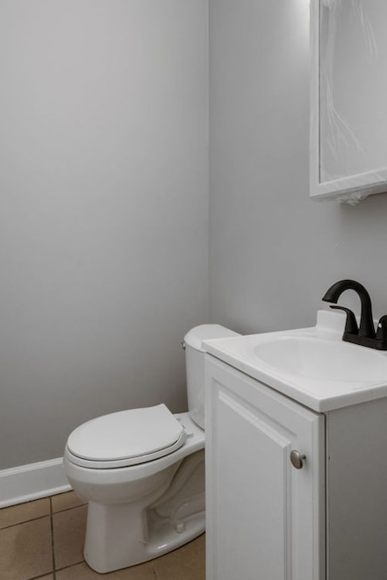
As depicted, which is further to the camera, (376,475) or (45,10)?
(45,10)

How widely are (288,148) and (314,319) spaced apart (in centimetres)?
64

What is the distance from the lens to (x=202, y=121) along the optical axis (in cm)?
208

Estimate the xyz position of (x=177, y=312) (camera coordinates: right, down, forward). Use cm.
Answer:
(-8, 12, 212)

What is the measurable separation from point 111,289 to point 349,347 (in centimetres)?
124

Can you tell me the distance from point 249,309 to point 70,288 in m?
0.85

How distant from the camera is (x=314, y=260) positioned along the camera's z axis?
1.33m

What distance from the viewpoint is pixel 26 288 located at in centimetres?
184

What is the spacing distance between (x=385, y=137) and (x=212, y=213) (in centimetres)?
121

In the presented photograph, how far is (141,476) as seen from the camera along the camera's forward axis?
1.39 m

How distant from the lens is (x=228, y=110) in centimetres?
185

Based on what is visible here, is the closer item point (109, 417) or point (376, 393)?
point (376, 393)

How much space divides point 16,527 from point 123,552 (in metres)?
0.53

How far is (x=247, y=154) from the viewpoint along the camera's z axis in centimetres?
170

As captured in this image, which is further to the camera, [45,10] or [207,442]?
[45,10]

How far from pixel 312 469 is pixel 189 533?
1.15 m

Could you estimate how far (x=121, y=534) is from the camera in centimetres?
148

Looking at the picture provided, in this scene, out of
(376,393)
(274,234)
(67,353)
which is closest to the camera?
(376,393)

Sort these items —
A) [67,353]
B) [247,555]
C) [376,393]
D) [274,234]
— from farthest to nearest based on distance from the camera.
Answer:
[67,353]
[274,234]
[247,555]
[376,393]

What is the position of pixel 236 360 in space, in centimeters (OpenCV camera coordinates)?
(10, 16, 93)

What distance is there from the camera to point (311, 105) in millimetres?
1134

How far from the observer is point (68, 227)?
1.87 m

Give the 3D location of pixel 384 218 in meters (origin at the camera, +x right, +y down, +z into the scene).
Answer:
(0.53, -0.20, 1.03)
